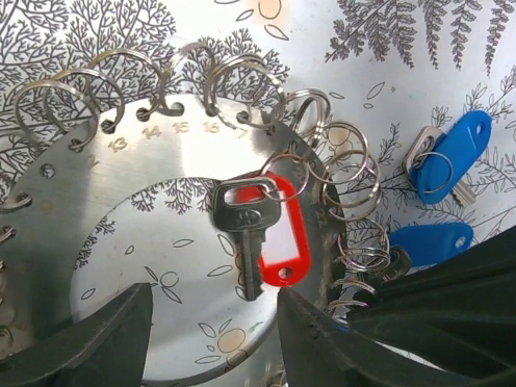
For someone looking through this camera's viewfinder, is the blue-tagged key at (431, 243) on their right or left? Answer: right
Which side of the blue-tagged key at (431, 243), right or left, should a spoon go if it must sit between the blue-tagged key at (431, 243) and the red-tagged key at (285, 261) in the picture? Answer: left
